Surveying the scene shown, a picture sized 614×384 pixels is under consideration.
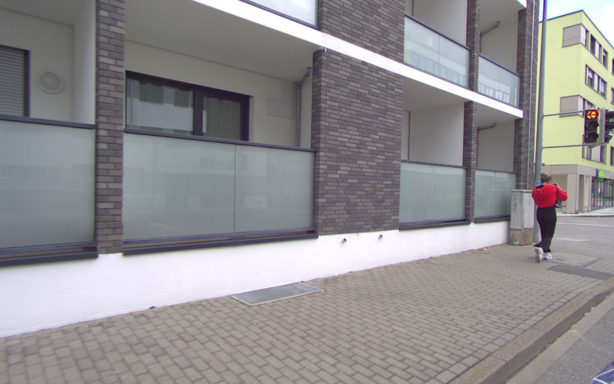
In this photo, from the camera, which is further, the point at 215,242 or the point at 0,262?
the point at 215,242

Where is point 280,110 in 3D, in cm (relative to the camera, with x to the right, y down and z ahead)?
(-51, -149, 707)

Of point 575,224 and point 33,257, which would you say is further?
point 575,224

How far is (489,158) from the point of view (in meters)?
11.6

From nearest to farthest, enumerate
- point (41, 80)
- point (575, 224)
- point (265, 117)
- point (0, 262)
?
point (0, 262) < point (41, 80) < point (265, 117) < point (575, 224)

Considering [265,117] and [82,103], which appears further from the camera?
[82,103]

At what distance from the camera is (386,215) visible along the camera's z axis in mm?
6461

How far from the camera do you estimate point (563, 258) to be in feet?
24.8

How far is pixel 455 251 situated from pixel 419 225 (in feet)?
5.06

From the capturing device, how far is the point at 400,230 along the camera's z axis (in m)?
6.79

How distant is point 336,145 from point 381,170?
1.14 metres

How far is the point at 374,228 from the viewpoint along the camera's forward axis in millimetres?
6294

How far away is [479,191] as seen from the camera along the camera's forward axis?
349 inches

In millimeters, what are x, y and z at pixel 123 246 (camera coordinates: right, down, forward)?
(-1925, 551, 3891)

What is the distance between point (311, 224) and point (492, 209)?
6.40 metres

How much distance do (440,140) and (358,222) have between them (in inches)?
168

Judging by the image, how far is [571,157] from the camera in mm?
30898

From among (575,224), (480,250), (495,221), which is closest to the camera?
(480,250)

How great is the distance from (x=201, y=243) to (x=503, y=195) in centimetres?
837

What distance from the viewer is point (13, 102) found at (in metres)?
4.73

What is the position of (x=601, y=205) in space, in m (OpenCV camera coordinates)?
(29.05, 1.31, 36.59)

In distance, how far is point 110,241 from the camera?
146 inches

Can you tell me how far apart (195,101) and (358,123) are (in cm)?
272
